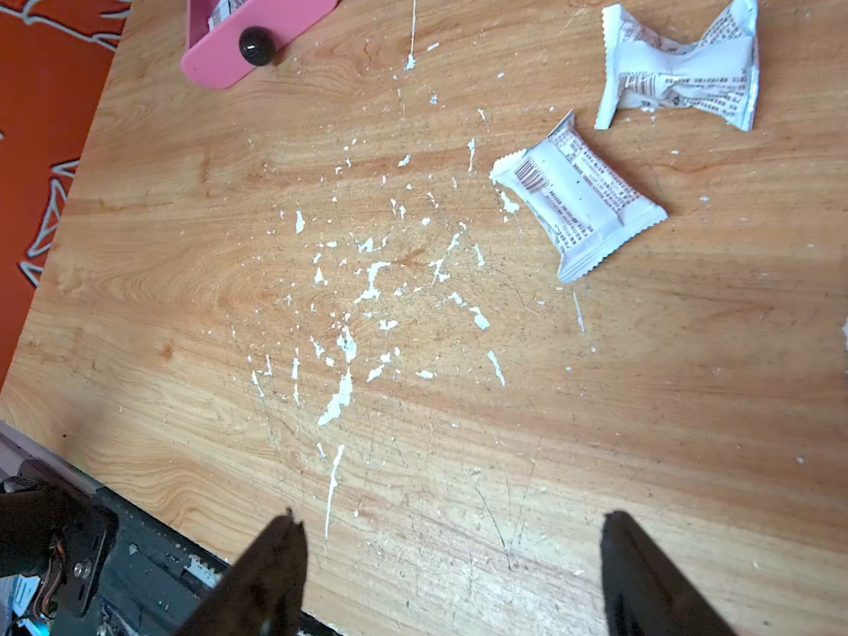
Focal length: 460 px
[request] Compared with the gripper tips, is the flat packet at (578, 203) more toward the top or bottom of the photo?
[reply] Top.
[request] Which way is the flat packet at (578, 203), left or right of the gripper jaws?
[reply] Right.
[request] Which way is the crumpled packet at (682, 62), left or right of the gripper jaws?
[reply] Right.
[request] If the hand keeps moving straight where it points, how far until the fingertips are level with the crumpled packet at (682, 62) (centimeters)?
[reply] ~16.2 cm.
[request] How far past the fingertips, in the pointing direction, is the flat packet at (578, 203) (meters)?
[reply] ~0.153 m.
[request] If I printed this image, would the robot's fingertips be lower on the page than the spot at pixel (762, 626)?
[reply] No.
